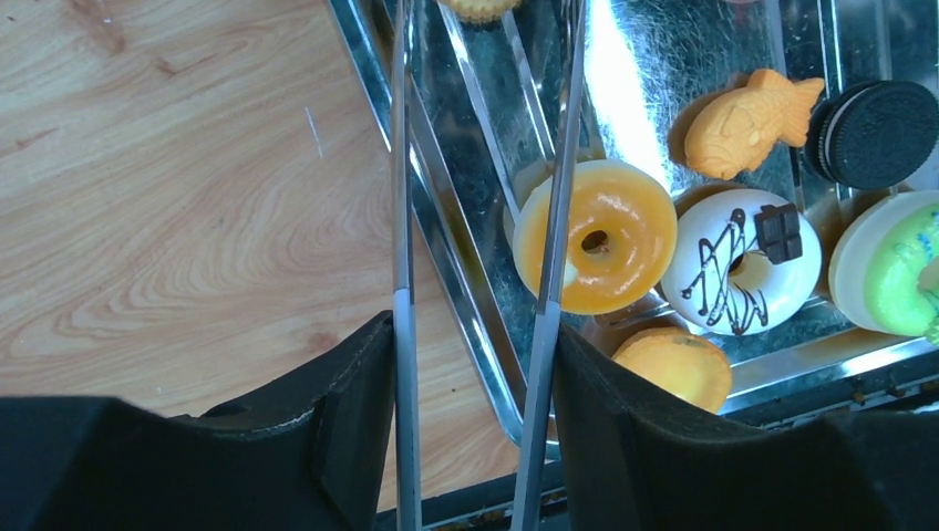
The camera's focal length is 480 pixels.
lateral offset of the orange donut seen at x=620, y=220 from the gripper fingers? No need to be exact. Right 2 inches
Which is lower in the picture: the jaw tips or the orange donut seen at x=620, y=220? The jaw tips
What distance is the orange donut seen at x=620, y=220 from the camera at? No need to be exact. About 8 inches
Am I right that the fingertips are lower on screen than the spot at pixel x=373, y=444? No
